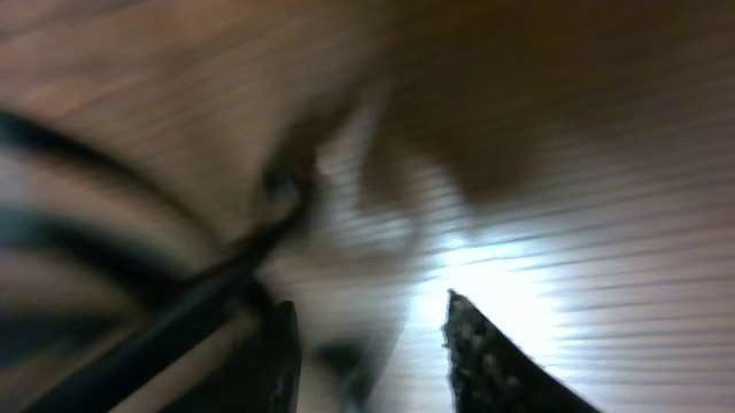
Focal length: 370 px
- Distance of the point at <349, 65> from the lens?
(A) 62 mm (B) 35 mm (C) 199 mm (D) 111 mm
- (D) 111 mm
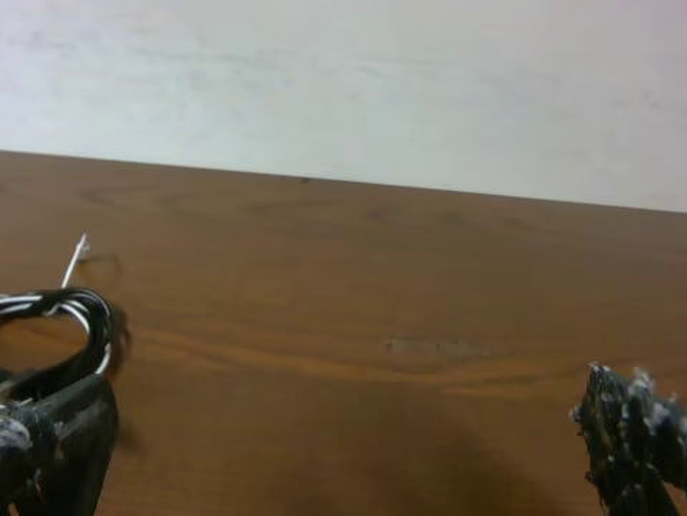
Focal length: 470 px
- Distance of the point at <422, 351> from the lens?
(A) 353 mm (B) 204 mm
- (A) 353 mm
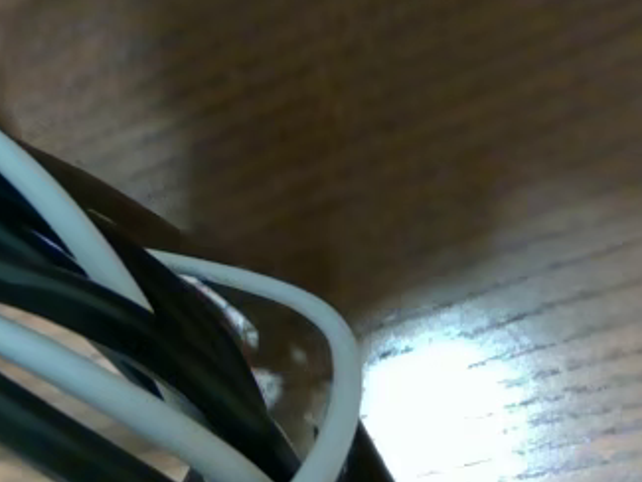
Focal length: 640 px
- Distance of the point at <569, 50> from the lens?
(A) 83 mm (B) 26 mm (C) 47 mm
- (A) 83 mm
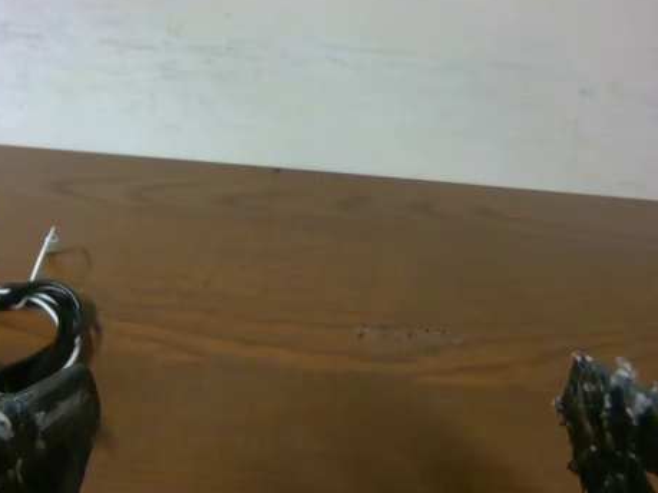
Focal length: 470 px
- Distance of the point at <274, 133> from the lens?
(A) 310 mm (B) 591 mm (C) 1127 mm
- (B) 591 mm
